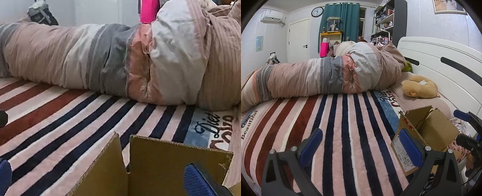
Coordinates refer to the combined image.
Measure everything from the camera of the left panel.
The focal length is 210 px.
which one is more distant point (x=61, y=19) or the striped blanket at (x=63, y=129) point (x=61, y=19)
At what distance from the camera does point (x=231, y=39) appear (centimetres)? 52.6
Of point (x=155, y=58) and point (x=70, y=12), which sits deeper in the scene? point (x=70, y=12)
